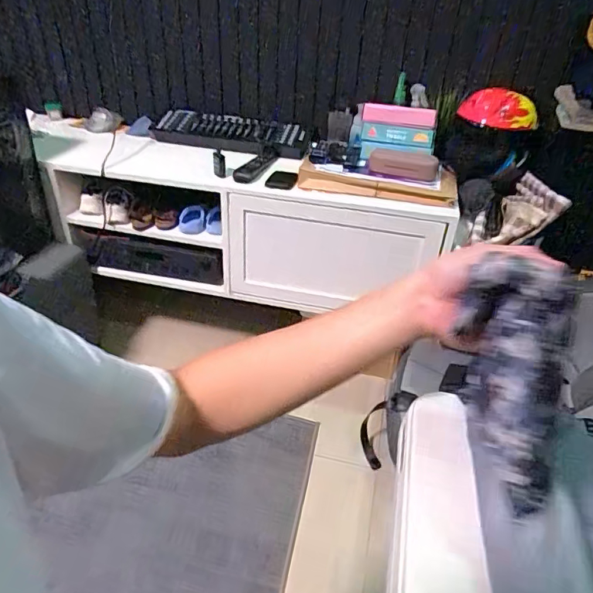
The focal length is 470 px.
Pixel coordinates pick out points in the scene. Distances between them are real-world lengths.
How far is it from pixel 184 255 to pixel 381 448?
77.3 centimetres

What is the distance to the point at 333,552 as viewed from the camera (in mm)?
1101

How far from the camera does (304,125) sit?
4.454 ft

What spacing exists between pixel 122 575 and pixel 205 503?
0.749ft

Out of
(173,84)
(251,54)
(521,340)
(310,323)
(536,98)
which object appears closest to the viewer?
(521,340)

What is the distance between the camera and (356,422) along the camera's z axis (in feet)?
4.492

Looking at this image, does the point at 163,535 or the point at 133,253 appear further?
the point at 133,253

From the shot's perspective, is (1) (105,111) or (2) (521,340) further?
(1) (105,111)

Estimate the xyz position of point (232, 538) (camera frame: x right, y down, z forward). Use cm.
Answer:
(-14.7, 55.5, 106.8)

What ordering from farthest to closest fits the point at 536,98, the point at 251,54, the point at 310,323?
the point at 251,54
the point at 536,98
the point at 310,323

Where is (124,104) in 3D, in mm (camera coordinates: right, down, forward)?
(-565, -631, 1531)

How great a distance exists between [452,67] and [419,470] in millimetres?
1041

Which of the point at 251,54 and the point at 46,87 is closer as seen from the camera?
the point at 251,54

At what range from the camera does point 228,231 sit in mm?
1261

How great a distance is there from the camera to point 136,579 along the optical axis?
3.232 feet

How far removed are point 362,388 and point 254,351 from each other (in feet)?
3.683

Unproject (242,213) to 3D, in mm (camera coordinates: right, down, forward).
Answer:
(-141, -216, 1213)

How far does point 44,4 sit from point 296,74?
0.833 m

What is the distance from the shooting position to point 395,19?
107.3 centimetres

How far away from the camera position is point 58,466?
1.054 ft

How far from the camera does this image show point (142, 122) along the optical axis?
1.442 metres

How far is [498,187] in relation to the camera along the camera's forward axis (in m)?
1.164

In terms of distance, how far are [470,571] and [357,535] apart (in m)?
0.874
